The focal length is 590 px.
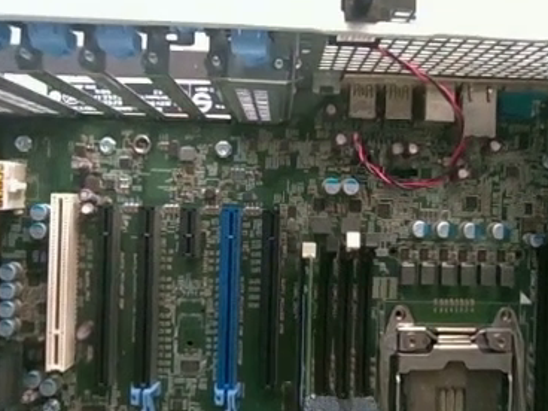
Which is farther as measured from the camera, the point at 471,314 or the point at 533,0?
the point at 471,314

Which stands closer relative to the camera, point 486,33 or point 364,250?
point 486,33

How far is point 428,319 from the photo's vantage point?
0.304 m

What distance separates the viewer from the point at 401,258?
30.4cm

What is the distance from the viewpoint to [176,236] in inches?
12.05

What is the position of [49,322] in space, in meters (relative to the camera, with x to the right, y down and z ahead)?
(-0.108, 0.057, 0.292)

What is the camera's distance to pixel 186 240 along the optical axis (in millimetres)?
296

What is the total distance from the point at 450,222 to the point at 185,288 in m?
0.142

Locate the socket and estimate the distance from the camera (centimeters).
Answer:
[450,387], 30.1 centimeters

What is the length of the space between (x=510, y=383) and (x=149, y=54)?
0.788 ft

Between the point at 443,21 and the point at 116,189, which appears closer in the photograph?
the point at 443,21

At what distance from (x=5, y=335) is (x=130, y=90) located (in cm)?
15.1

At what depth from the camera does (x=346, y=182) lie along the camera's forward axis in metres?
0.296

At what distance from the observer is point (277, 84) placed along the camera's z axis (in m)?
0.198

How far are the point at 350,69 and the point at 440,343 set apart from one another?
0.146 m

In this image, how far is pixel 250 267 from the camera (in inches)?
12.03

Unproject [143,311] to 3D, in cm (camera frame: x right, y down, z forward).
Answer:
(-6.5, 5.3, 29.8)

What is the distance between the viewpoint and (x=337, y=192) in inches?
12.00
